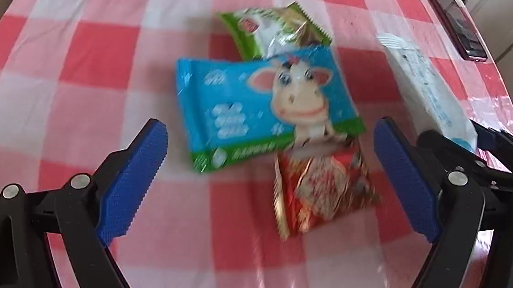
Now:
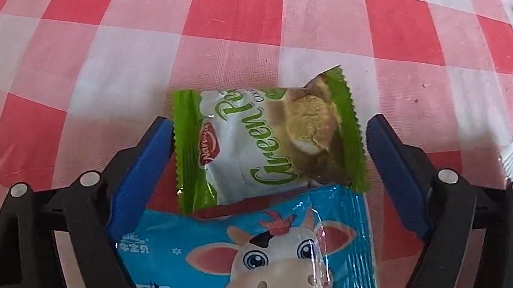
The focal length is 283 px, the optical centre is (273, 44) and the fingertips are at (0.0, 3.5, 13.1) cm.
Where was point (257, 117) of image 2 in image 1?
[270, 13]
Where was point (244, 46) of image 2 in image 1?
out of view
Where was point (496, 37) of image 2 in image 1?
out of view
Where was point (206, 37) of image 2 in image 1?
out of view
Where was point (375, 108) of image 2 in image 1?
[328, 24]
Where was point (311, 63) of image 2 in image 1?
[289, 1]
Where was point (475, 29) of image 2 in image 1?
out of view
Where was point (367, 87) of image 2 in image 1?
[322, 14]
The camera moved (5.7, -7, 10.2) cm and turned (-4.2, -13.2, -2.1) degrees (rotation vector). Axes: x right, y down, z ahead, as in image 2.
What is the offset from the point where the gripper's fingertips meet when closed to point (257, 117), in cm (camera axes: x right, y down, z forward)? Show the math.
Same point in image 1: (270, 13)
Lens distortion: small
Without the rotation = (270, 13) rotated by (4.2, 13.2, 2.1) degrees = (338, -8)
Shift in y = -8 - 117 = -125 px
Pixels from centre = -8 - 44 = -52 px
Depth = (focal length * move down - pixels from centre * move ahead) / shift = (283 * (-7) - (-52) * 10.2) / (-125) = (-1981 - (-530.4)) / (-125) = -1450.6 / (-125) = 11.6 cm
Right of the camera = (x - centre x) * depth / focal length = (257 - 273) * 11.6 / 283 = -0.7 cm
Down from the camera = (y - centre y) * depth / focal length = (117 - 44) * 11.6 / 283 = 3.0 cm
From the fingertips = (right, down, depth) - fingertips = (-0.7, 3.0, 11.6) - (0.0, 3.5, 13.1) = (-0.7, -0.5, -1.5) cm
Would closing now pinch that exact spot? yes
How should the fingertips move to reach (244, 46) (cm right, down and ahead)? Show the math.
Same point in image 1: out of view, so can't triangulate
Depth by eye: about 15.5 cm
Right of the camera = (x - centre x) * depth / focal length = (244 - 273) * 15.5 / 283 = -1.6 cm
Down from the camera = (y - centre y) * depth / focal length = (46 - 44) * 15.5 / 283 = 0.1 cm
From the fingertips = (right, down, depth) - fingertips = (-1.6, 0.1, 15.5) - (0.0, 3.5, 13.1) = (-1.6, -3.4, 2.4) cm
Would closing now pinch that exact spot? no
